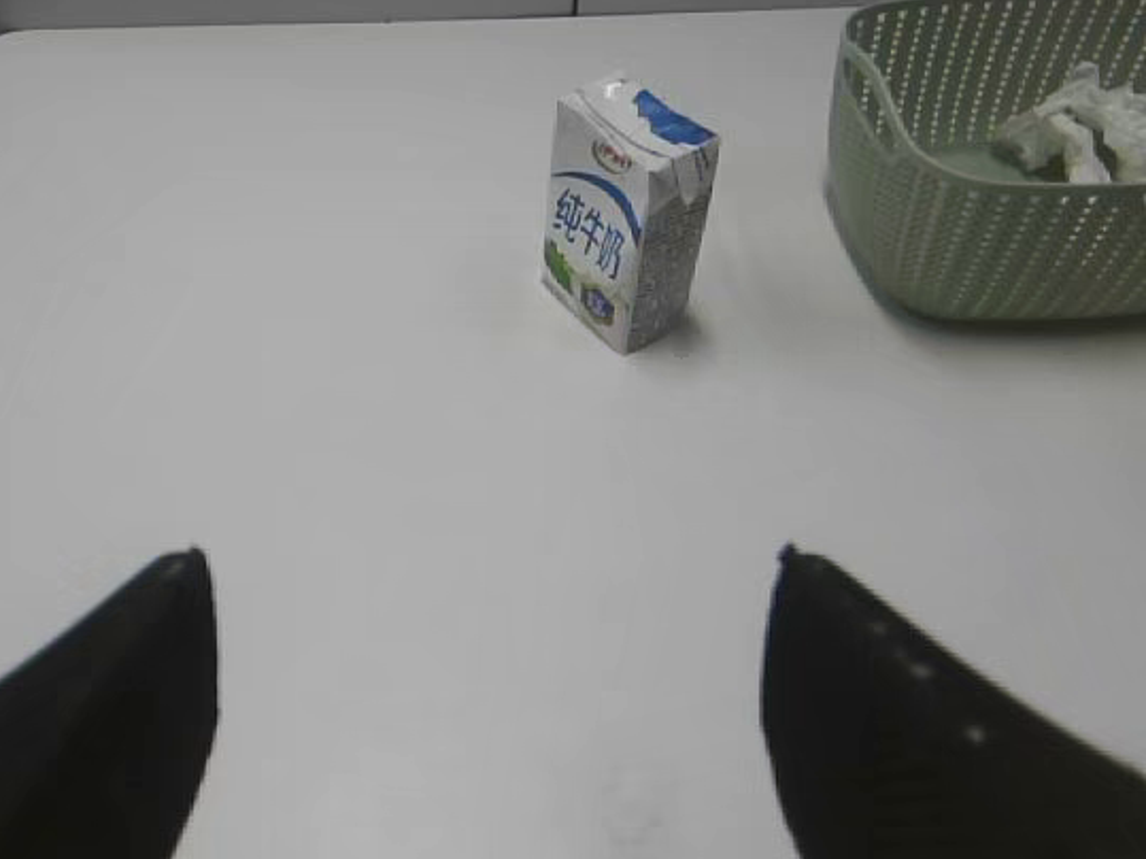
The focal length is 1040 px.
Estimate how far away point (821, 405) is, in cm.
46.7
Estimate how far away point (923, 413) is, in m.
0.46
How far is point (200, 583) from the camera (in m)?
0.11
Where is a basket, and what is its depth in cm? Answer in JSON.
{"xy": [972, 241], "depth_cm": 44.4}
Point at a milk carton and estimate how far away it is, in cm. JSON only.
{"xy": [632, 162], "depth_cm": 42.7}
